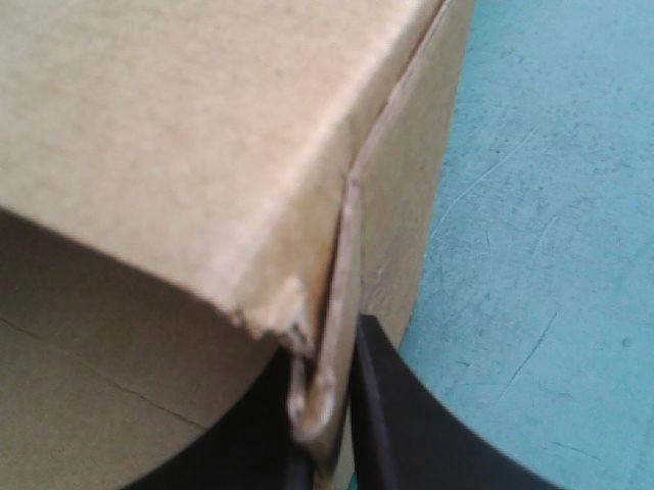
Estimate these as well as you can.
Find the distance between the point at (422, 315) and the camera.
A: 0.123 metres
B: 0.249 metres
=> B
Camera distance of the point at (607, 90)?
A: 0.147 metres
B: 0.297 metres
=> B
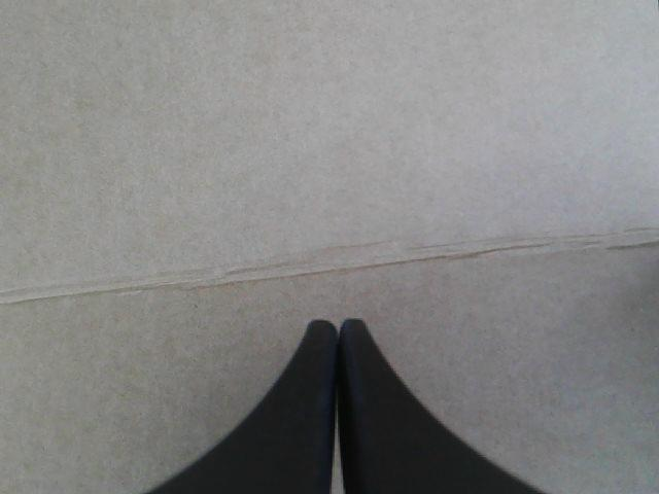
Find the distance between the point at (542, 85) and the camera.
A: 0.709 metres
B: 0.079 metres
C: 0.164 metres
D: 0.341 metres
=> C
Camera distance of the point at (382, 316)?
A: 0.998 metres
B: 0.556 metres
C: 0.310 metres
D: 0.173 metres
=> D
